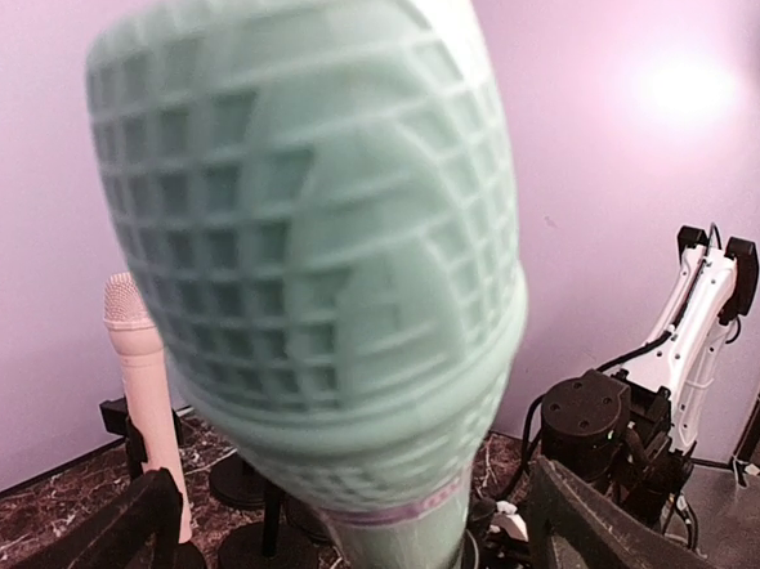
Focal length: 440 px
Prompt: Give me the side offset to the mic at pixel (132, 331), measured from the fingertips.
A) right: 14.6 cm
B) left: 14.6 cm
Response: B)

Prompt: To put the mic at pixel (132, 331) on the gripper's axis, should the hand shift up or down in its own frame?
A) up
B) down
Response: B)

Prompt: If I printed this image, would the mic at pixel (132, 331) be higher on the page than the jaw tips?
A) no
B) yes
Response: B)

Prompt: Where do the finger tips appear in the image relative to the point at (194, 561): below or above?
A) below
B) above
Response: B)

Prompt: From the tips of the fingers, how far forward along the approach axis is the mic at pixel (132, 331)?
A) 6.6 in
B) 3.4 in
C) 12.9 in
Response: A)

